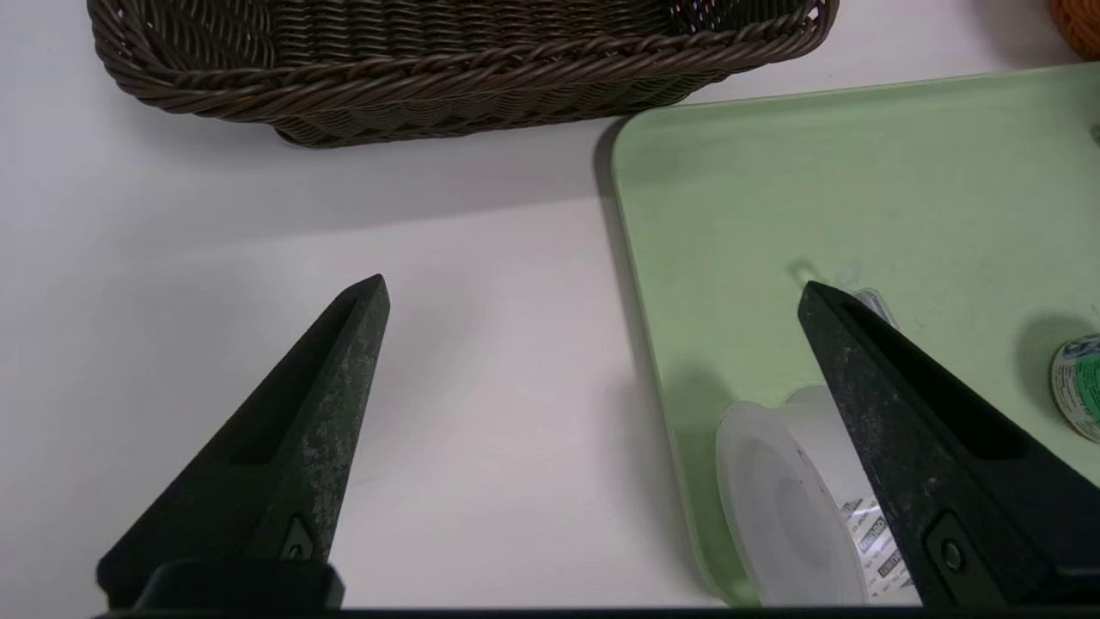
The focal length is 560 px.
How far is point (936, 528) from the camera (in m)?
0.080
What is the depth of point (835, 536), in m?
0.182
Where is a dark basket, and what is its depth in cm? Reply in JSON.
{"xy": [357, 71], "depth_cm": 20.8}
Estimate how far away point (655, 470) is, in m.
0.278
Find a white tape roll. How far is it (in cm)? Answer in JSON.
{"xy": [769, 439], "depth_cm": 21.3}
